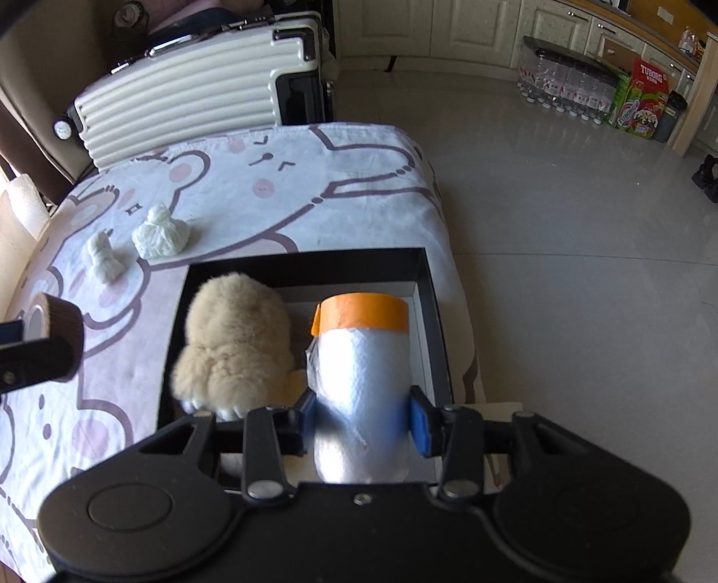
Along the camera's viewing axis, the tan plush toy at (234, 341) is 21.1 cm out.
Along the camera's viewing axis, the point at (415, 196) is 38.9 cm out.
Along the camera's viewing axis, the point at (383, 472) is 11.0 cm out.
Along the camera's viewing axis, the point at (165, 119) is 43.0 cm out.
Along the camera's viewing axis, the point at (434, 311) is 23.4 cm out.
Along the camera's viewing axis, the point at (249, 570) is 3.6 cm out.
